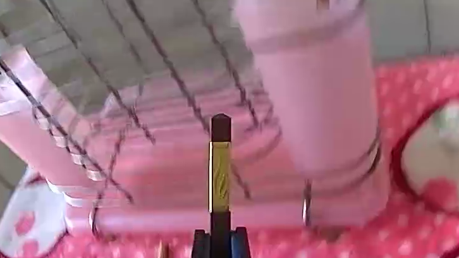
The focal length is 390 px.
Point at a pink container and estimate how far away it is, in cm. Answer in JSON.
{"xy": [313, 54], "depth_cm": 15.8}
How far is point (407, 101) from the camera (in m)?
0.301
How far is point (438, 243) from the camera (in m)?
0.218
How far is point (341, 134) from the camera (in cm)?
19.8
